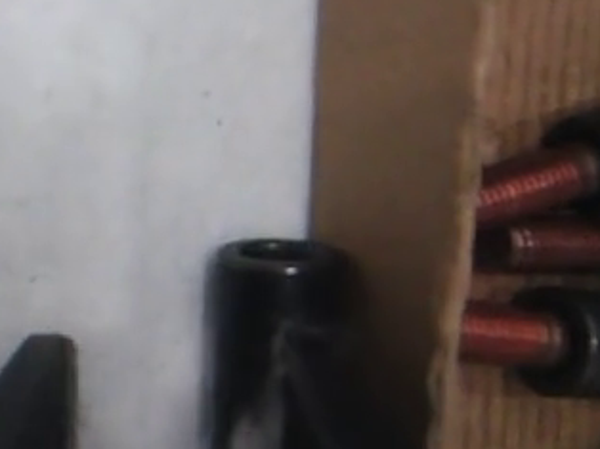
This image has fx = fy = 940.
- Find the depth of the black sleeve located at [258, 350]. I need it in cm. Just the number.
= 12.5
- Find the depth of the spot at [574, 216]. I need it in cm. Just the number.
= 15.8
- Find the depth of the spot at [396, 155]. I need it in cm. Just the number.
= 12.0
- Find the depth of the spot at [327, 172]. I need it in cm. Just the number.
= 13.5
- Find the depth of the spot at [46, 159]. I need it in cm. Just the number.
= 12.1
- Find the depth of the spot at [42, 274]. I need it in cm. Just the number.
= 12.3
